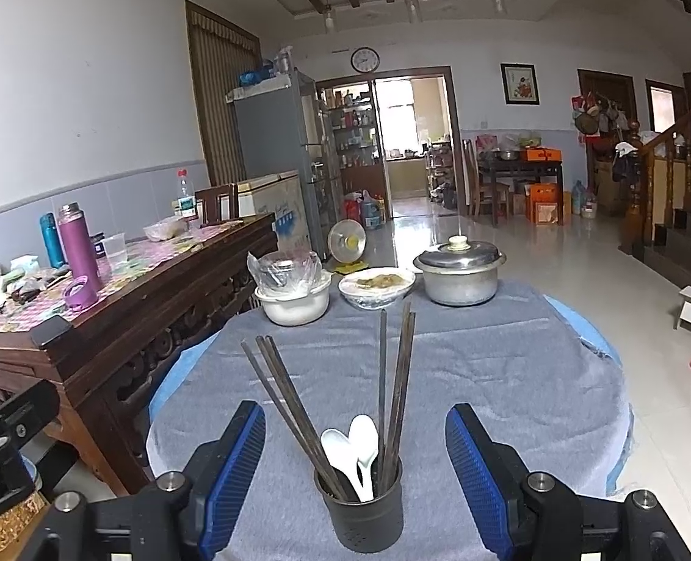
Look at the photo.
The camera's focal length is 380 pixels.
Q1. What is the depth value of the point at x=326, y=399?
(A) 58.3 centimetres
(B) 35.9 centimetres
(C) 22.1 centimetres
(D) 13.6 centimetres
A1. (A)

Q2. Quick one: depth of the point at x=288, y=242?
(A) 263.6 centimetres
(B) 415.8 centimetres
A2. (A)

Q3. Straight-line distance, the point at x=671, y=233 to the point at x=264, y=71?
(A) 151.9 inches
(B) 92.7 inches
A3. (A)

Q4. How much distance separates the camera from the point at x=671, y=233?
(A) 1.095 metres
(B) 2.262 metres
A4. (B)

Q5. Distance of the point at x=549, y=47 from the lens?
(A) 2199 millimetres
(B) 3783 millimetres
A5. (B)

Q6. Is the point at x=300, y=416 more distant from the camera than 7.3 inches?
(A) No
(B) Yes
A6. (B)

